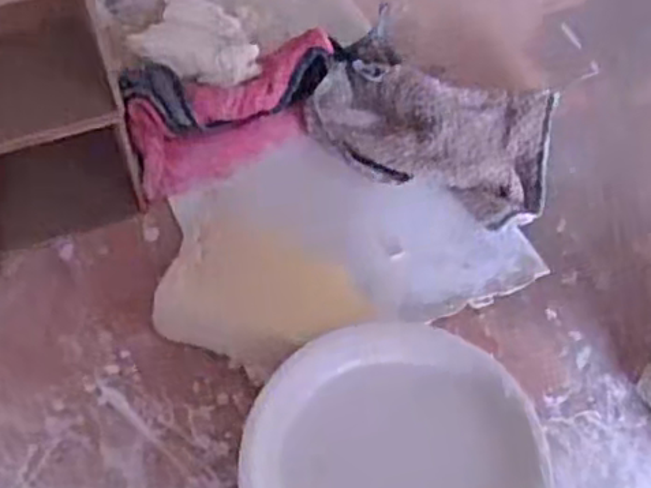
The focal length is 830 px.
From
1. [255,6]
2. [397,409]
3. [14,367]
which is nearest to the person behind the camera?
[397,409]

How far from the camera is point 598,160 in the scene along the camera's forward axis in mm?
674

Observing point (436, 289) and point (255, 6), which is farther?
point (255, 6)

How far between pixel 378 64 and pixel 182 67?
158mm

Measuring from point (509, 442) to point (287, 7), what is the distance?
0.46 metres

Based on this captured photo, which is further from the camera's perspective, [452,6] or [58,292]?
[452,6]

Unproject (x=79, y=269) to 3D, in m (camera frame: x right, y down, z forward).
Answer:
(-0.176, 0.018, 0.615)

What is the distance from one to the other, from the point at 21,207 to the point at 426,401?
0.33m

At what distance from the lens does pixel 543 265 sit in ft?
2.01

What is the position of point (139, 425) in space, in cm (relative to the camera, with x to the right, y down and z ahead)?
(-11.8, 11.6, 54.8)

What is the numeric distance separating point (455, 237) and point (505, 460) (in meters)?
0.20

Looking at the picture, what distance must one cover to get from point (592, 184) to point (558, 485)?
0.25 metres

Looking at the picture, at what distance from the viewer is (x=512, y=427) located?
488 millimetres

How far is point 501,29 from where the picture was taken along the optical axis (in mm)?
769

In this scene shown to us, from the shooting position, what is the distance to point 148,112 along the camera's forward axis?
0.64m

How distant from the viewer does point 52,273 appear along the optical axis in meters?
0.61

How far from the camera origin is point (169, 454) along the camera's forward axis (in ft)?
1.77

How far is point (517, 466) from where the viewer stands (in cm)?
47.9

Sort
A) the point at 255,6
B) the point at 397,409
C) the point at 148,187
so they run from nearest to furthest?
1. the point at 397,409
2. the point at 148,187
3. the point at 255,6

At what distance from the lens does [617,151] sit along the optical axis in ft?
2.23

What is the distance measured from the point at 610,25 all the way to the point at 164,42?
1.373ft

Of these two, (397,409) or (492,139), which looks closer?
(397,409)

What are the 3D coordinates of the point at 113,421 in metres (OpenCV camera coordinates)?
(-0.135, 0.114, 0.550)
